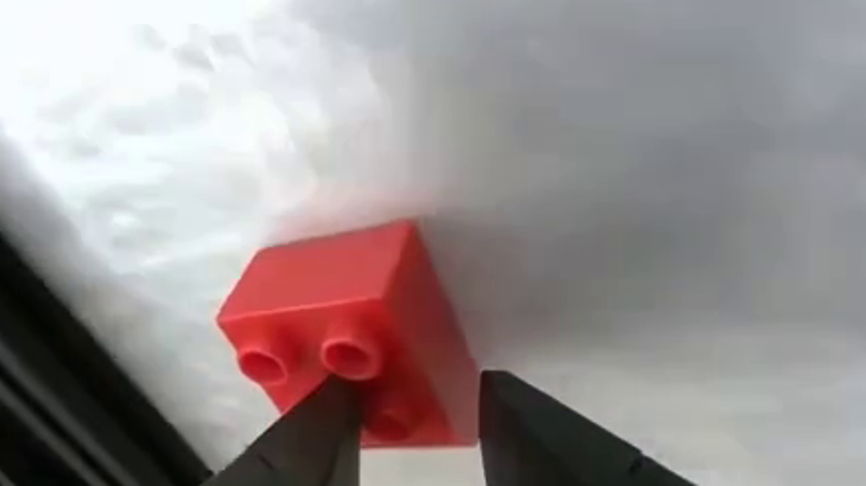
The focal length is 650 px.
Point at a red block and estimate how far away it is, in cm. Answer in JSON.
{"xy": [347, 327], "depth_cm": 9.6}
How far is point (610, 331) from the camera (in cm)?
10.8
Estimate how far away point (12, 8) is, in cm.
10.1
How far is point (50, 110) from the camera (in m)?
0.112
